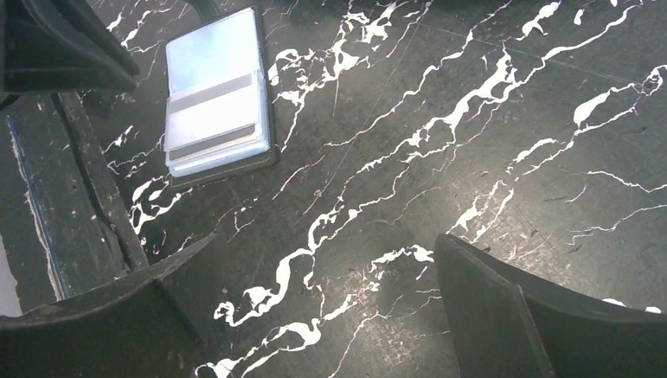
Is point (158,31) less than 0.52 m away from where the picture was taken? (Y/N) Y
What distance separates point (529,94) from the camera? 0.248 m
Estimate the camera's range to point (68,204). 0.381 m
